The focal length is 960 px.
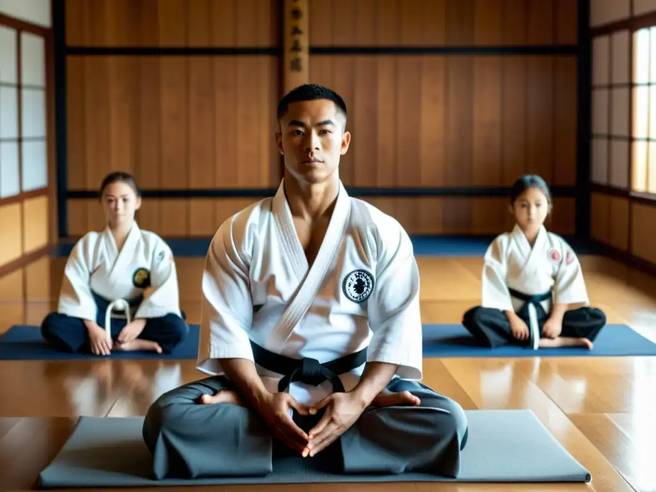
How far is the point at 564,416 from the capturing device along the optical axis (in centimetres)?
327

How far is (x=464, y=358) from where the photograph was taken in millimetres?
4191

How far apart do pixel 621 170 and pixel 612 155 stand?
30cm

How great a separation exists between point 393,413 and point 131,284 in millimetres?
1986

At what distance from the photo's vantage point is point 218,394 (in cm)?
268

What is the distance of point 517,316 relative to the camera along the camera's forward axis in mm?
4461

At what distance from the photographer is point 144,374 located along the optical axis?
3873mm

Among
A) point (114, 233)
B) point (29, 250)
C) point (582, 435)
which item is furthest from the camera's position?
point (29, 250)

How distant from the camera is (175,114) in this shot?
326 inches

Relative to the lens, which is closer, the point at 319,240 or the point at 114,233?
the point at 319,240

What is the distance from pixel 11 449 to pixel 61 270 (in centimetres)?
385

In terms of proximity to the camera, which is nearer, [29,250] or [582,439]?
[582,439]

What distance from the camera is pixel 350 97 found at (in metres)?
8.34

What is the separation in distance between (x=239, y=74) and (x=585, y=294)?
4647 millimetres

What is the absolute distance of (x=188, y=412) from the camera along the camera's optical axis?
2.60m

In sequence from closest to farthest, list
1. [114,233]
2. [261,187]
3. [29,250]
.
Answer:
[114,233] < [29,250] < [261,187]

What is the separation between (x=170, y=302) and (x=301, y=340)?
5.81 ft

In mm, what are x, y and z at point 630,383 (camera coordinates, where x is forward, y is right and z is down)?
(3727, 1179, 535)

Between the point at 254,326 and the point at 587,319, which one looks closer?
the point at 254,326

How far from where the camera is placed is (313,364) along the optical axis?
2654 millimetres

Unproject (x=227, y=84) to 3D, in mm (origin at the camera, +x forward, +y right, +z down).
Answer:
(8273, -867, -1399)

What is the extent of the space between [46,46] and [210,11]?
139cm

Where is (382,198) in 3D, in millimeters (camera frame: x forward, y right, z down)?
(8469, 485, -417)
